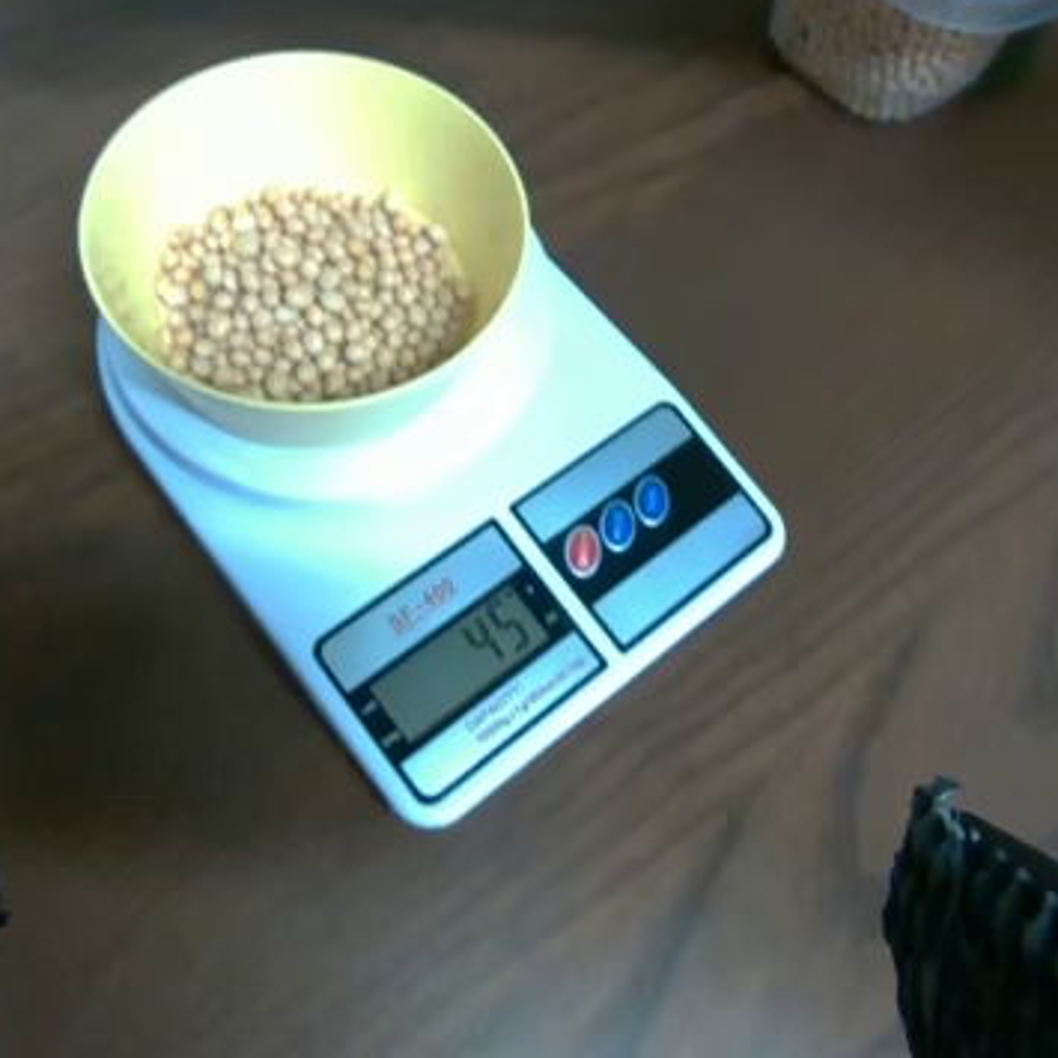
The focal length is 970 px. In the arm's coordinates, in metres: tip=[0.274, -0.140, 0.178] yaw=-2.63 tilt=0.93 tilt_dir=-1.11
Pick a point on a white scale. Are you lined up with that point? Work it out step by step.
White scale: pixel (478, 561)
Going straight down, the gripper lands at: (394, 957)
Gap right in the picture ≈ 0.021 m
Gap up in the picture ≈ 0.106 m
Picture right, in the arm's axes = (cos(yaw), sin(yaw)) = (cos(-2.63), sin(-2.63)) = (-0.872, -0.490)
Picture up, in the arm's axes = (-sin(yaw), cos(yaw)) = (0.490, -0.872)
Move = gap right × picture right + gap up × picture up = 0.021 × (-0.872, -0.490) + 0.106 × (0.490, -0.872) = (0.034, -0.103) m
Goal = tip + move = (0.274, -0.140) + (0.034, -0.103) = (0.308, -0.243) m
Distance to move = √(0.034² + (-0.103)²) = 0.108 m
Lined up (within 0.02 m)? 0.108 ≥ 0.02, so no
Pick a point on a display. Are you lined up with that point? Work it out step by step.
Display: pixel (490, 639)
Going straight down, the gripper lands at: (394, 957)
Gap right in the picture ≈ 0.024 m
Gap up in the picture ≈ 0.084 m
Picture right, in the arm's axes = (cos(yaw), sin(yaw)) = (cos(-2.63), sin(-2.63)) = (-0.872, -0.490)
Picture up, in the arm's axes = (-sin(yaw), cos(yaw)) = (0.490, -0.872)
Move = gap right × picture right + gap up × picture up = 0.024 × (-0.872, -0.490) + 0.084 × (0.490, -0.872) = (0.020, -0.085) m
Goal = tip + move = (0.274, -0.140) + (0.020, -0.085) = (0.294, -0.225) m
Distance to move = √(0.020² + (-0.085)²) = 0.087 m
Lined up (within 0.02 m)? 0.087 ≥ 0.02, so no
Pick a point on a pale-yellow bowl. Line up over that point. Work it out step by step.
Pale-yellow bowl: pixel (332, 120)
Going straight down, the gripper lands at: (394, 957)
Gap right in the picture ≈ -0.029 m
Gap up in the picture ≈ 0.228 m
Picture right, in the arm's axes = (cos(yaw), sin(yaw)) = (cos(-2.63), sin(-2.63)) = (-0.872, -0.490)
Picture up, in the arm's axes = (-sin(yaw), cos(yaw)) = (0.490, -0.872)
Move = gap right × picture right + gap up × picture up = -0.029 × (-0.872, -0.490) + 0.228 × (0.490, -0.872) = (0.137, -0.185) m
Goal = tip + move = (0.274, -0.140) + (0.137, -0.185) = (0.411, -0.325) m
Distance to move = √(0.137² + (-0.185)²) = 0.230 m
Lined up before the move (within 0.02 m)? 0.230 ≥ 0.02, so no
